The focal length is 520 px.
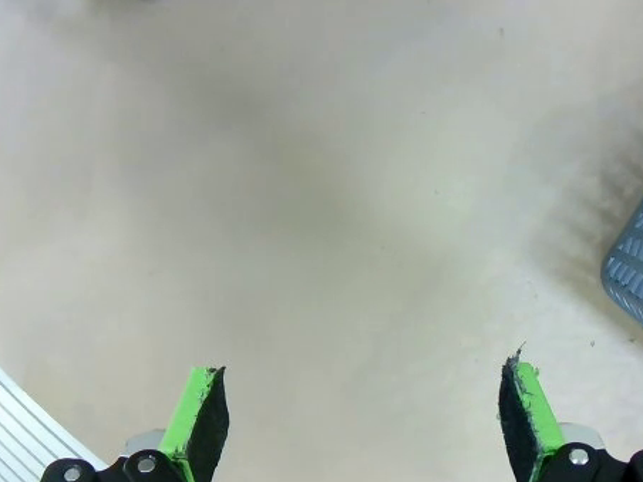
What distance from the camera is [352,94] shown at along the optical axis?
0.909 feet

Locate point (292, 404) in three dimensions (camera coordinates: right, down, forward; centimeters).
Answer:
(-1.9, 10.1, 30.6)

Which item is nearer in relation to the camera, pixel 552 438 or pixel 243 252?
pixel 552 438

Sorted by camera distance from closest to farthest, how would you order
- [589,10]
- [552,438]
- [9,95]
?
1. [552,438]
2. [589,10]
3. [9,95]

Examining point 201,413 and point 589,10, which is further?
point 589,10

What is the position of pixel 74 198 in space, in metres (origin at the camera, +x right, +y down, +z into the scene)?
(-0.166, -0.028, 0.318)

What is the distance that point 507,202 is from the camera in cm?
26.9

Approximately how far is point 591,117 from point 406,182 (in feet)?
0.369

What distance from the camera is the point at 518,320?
275 mm

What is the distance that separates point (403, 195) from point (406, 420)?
13.4 cm

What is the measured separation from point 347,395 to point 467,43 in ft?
0.708

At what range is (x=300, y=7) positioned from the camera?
0.276 metres

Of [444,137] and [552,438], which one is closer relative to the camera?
[552,438]

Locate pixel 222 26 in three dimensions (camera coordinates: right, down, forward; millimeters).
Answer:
(-61, -127, 286)

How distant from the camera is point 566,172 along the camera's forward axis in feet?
0.854

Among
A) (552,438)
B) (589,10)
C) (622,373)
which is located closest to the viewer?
(552,438)

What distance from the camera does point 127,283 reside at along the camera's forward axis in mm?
317

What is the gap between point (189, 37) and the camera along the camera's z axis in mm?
290

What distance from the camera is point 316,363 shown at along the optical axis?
30.0 centimetres

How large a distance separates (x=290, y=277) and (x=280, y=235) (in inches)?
0.99

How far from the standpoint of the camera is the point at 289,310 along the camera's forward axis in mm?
299

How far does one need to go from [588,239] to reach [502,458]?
144mm

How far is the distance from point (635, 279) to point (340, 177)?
164 mm
